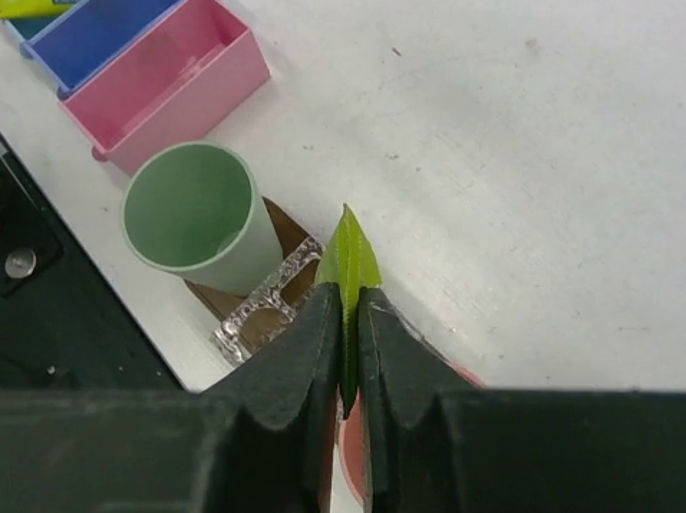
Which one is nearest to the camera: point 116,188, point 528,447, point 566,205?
point 528,447

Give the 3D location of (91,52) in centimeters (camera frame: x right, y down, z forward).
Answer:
(-25.4, -20.7, 56.4)

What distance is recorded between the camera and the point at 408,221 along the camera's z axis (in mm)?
489

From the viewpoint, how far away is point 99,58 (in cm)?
57.5

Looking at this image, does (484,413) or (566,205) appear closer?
(484,413)

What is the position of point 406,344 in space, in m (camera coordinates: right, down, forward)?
(0.011, 0.015, 0.100)

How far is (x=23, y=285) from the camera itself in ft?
1.722

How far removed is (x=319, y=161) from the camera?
0.518 m

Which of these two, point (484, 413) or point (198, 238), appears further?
point (198, 238)

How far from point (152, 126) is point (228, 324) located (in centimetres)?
21.0

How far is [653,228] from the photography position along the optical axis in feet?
1.492

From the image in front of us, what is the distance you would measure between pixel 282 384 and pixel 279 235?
39.6cm

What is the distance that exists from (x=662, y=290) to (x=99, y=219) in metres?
0.496

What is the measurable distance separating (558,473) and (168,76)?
58.3cm

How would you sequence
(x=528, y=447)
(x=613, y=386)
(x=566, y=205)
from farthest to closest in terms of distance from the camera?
1. (x=566, y=205)
2. (x=613, y=386)
3. (x=528, y=447)

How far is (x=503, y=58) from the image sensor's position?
520 millimetres

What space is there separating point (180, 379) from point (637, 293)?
38.0cm

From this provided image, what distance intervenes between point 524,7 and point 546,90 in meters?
0.096

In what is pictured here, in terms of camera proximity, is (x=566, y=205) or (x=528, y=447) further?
(x=566, y=205)

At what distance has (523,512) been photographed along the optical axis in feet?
0.098

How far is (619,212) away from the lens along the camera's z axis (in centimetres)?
46.2

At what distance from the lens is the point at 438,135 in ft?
1.665

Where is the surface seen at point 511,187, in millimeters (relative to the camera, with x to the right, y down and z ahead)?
(146, -60, 483)
